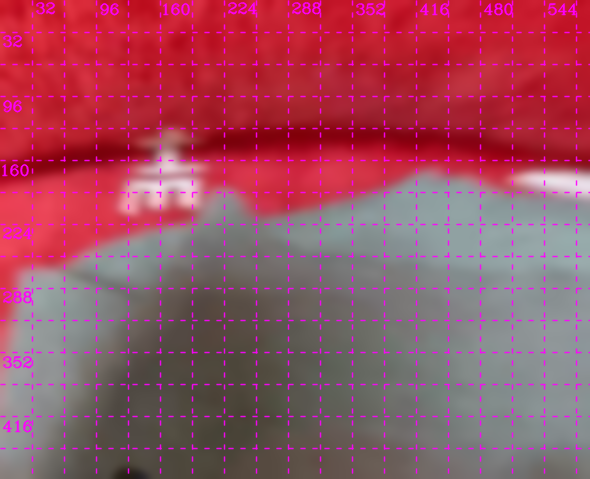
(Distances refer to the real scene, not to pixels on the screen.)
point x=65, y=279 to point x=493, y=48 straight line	7.2 in
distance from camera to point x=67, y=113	9.5 in
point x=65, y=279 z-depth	7.3 in
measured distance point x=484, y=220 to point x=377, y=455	4.2 in
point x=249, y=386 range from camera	6.2 in
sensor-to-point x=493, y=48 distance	8.2 in
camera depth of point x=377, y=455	5.5 in
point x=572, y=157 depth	9.7 in
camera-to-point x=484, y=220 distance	8.1 in
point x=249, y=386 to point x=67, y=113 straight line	6.3 in
